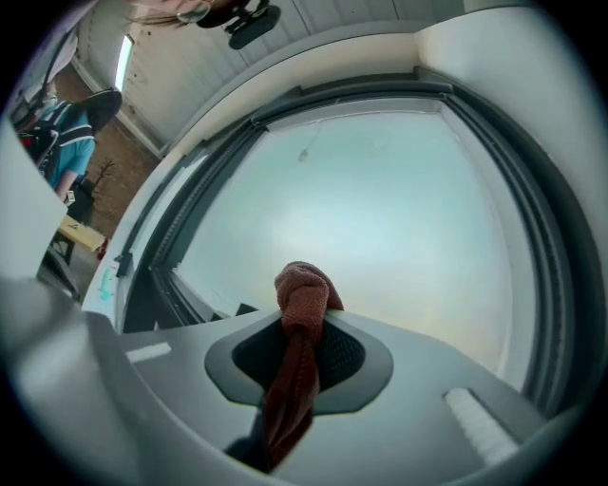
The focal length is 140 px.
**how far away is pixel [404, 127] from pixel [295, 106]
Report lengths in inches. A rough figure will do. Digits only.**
16

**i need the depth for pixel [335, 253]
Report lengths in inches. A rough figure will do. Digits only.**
9

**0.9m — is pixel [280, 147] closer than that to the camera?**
Yes.

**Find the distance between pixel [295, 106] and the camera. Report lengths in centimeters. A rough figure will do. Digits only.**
46

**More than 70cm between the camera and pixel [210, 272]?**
No.

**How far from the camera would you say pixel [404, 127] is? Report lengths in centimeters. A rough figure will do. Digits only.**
30

